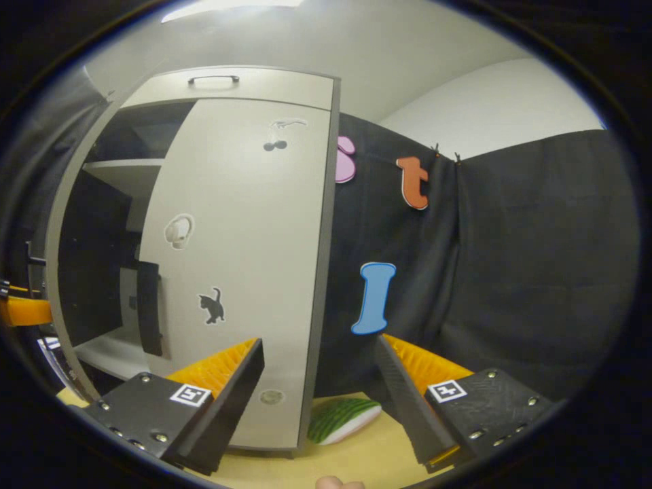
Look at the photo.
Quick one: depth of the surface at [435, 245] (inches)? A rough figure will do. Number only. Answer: 34
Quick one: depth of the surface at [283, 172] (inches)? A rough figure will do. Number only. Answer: 12
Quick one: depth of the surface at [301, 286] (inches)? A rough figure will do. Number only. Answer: 11
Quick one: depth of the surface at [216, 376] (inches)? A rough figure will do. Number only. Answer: 3
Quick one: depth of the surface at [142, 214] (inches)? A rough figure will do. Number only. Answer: 18
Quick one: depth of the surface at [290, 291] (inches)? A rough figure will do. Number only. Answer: 11
